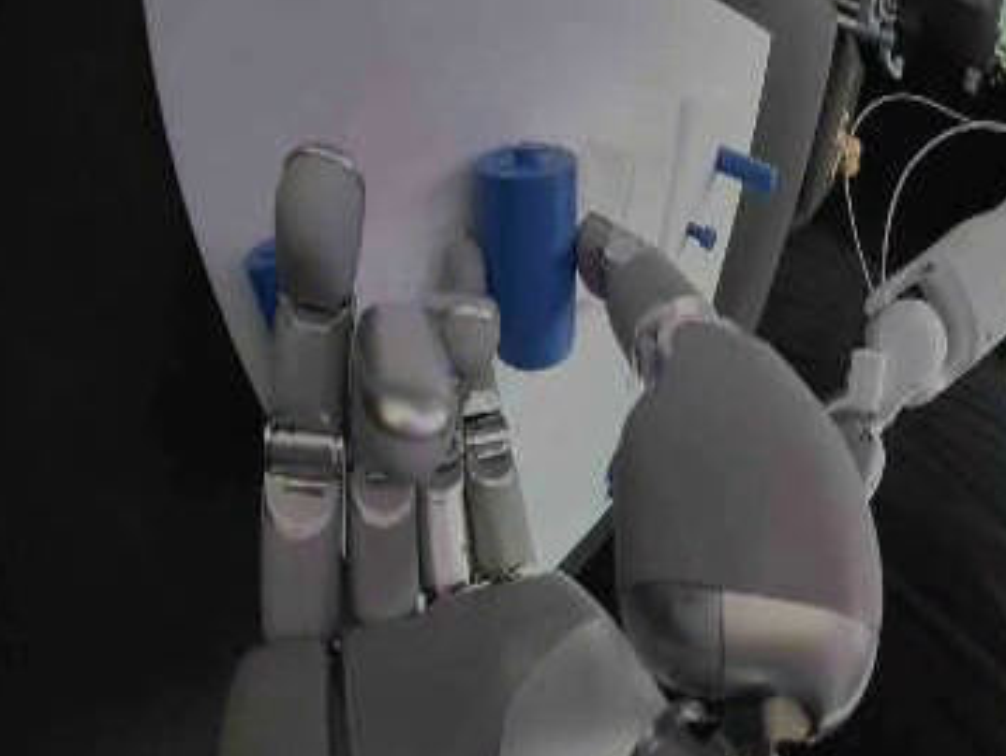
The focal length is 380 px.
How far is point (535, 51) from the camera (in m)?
0.12
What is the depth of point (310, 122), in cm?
7.9
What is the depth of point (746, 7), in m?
0.20
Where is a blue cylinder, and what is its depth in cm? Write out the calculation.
Pixel: (529, 248)
Edges: (481, 257), (574, 257)
Size in pixels = 574 − 481 = 93 px
True size ≈ 3.0 cm
Distance from the camera = focal length × true size / size in pixels = 380 × 3.0 / 93 = 12.3 cm
